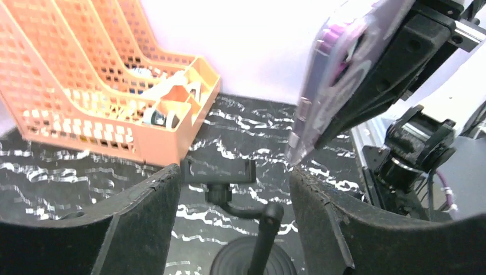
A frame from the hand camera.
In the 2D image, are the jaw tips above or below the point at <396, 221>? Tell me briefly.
The jaw tips appear above the point at <396, 221> in the 2D image.
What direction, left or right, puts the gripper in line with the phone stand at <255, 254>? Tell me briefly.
To line up with the phone stand at <255, 254>, the gripper must shift right.
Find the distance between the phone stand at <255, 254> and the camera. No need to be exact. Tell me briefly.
The z-distance from the camera to the phone stand at <255, 254> is 26 cm.
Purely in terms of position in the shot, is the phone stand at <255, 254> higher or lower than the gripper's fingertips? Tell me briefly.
The phone stand at <255, 254> is lower in the shot.
